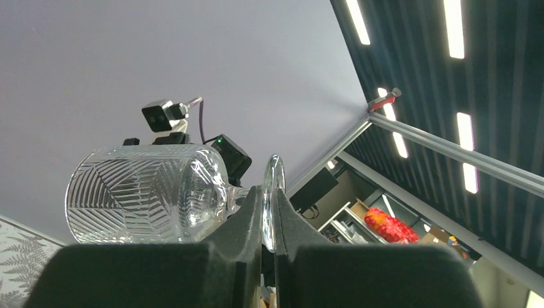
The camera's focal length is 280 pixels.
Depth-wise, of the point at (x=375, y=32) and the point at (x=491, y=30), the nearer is the point at (x=491, y=30).
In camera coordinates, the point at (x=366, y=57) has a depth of 3.78 metres.
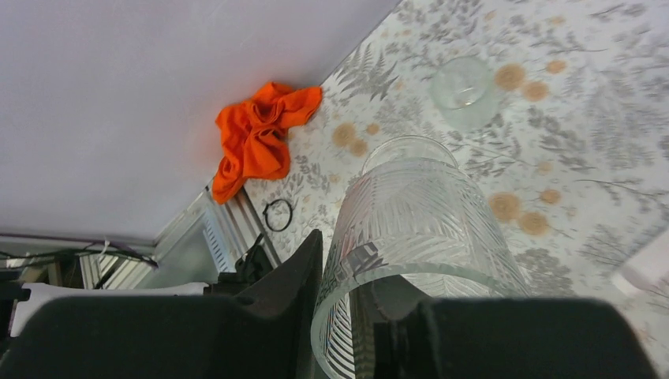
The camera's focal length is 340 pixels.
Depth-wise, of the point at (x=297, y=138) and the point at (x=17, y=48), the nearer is the point at (x=17, y=48).
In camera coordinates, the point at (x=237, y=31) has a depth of 0.53 metres.
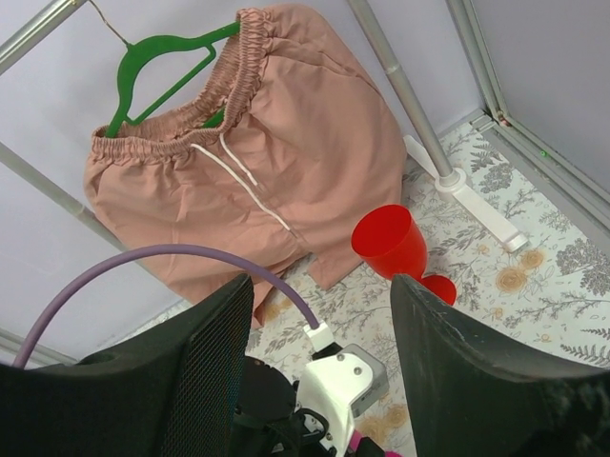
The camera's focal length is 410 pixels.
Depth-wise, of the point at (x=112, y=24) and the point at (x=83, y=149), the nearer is the point at (x=112, y=24).
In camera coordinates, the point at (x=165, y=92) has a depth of 0.55 metres.
